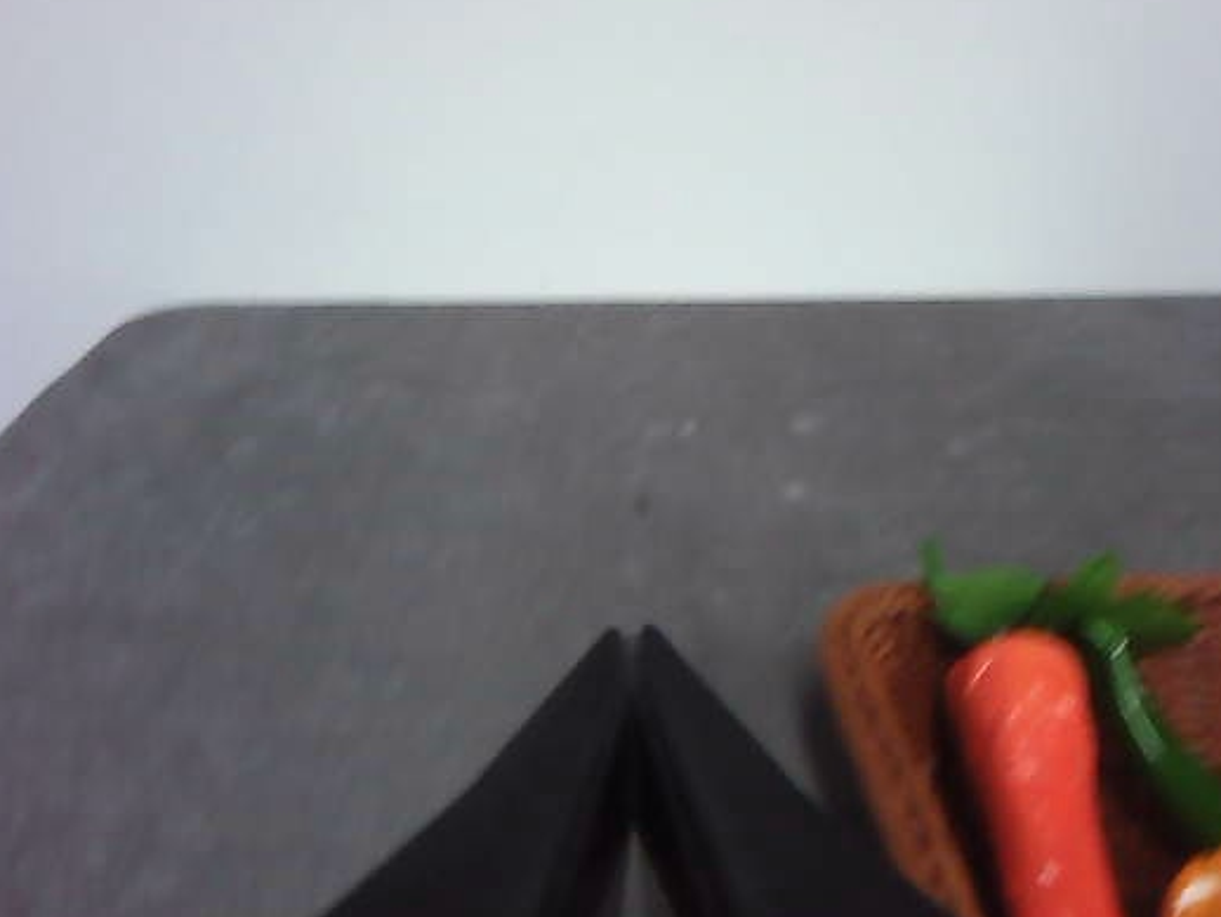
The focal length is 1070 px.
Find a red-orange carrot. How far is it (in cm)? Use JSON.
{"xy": [1021, 706], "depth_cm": 30.8}
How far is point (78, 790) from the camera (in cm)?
36.6
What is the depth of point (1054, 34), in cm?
72.5
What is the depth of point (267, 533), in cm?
50.7
